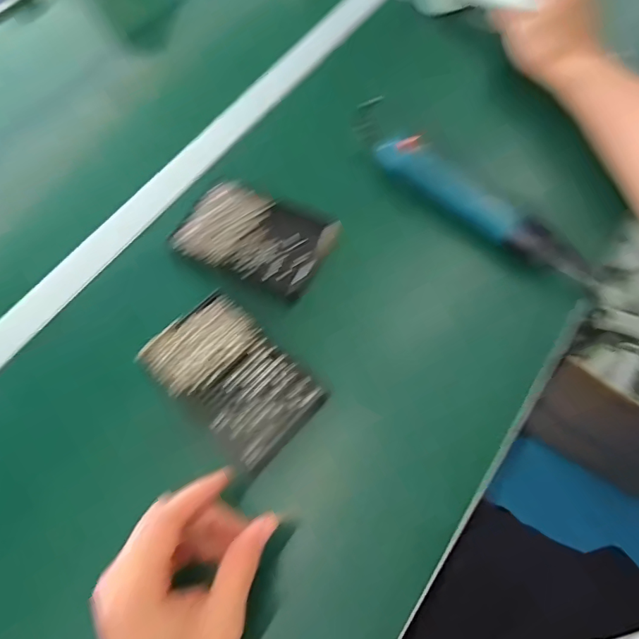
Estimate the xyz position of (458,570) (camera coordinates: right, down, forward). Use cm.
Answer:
(16.0, 29.0, 52.9)

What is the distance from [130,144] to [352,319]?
0.930 meters

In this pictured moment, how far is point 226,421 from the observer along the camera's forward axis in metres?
0.369

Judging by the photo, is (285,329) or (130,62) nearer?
(285,329)

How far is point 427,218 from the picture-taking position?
1.777 feet

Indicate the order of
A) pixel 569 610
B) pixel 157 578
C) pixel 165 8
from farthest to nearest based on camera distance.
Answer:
1. pixel 165 8
2. pixel 569 610
3. pixel 157 578

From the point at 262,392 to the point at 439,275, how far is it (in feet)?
0.922

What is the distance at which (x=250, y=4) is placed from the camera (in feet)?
3.684

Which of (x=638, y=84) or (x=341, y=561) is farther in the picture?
(x=341, y=561)

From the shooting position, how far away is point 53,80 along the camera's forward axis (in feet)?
3.396

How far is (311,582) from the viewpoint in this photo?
522 millimetres

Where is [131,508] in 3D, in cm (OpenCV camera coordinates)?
(-18.2, 18.3, 44.3)

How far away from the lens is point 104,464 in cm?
44.2

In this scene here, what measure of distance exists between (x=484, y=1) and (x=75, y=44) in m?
0.932

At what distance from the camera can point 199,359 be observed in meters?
0.389

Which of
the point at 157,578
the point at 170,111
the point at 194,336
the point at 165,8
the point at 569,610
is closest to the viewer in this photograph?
the point at 157,578

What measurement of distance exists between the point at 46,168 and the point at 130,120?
245 millimetres

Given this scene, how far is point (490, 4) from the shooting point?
0.529 meters

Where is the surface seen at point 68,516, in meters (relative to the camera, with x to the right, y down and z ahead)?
(-0.221, 0.173, 0.404)

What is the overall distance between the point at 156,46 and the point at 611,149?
43.09 inches

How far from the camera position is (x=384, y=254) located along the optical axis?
57.1 cm

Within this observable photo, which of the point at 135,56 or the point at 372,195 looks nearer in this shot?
the point at 372,195

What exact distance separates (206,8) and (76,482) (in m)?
1.143
